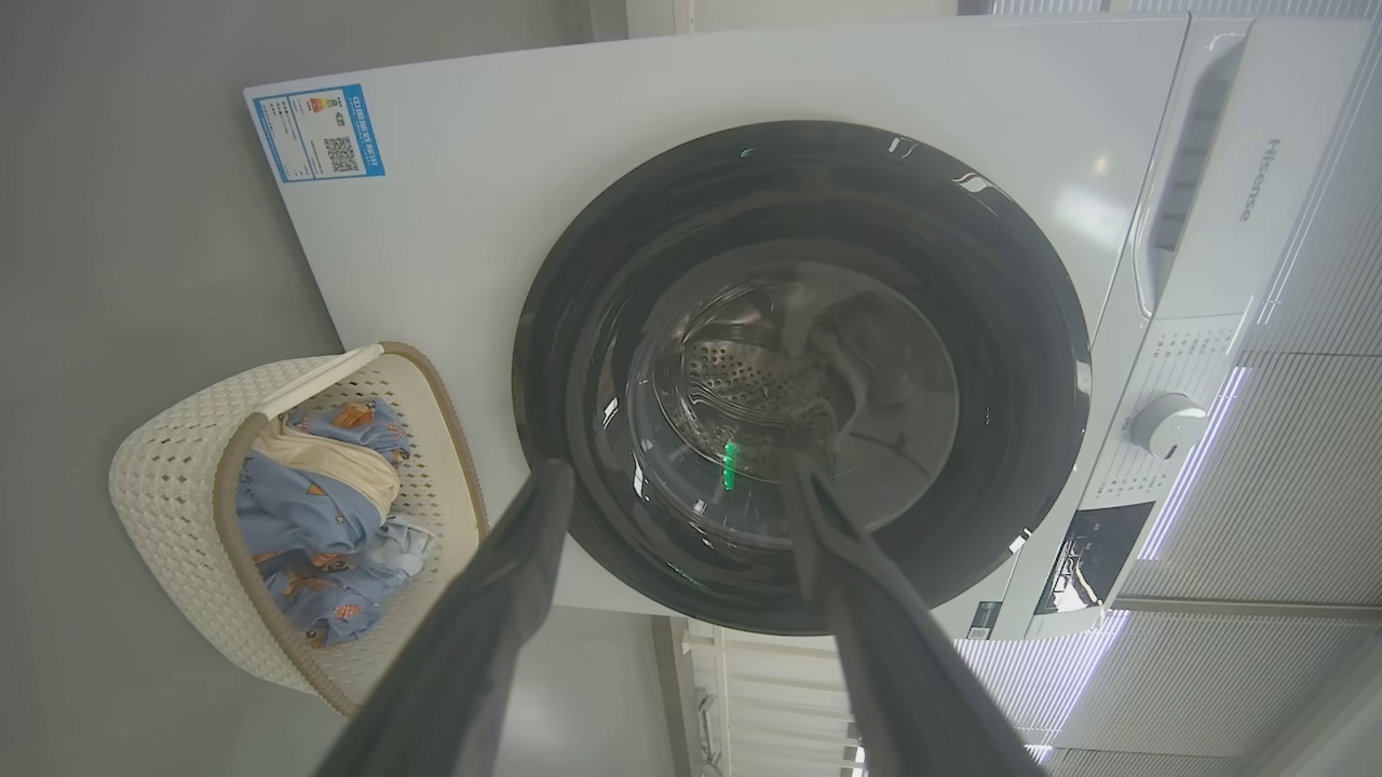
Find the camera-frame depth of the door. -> 39.4 centimetres
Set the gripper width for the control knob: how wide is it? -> 5.4 centimetres
